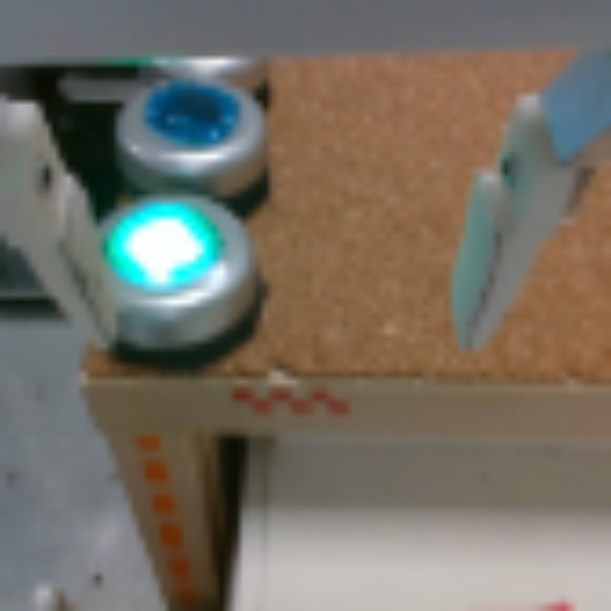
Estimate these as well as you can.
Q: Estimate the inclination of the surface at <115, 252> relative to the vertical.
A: 72°
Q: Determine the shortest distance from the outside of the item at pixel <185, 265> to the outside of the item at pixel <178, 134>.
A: 0.018 m
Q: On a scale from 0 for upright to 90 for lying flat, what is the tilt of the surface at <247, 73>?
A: 13°
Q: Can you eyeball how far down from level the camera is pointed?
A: 49°
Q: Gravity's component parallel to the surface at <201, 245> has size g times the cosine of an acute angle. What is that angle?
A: 76°
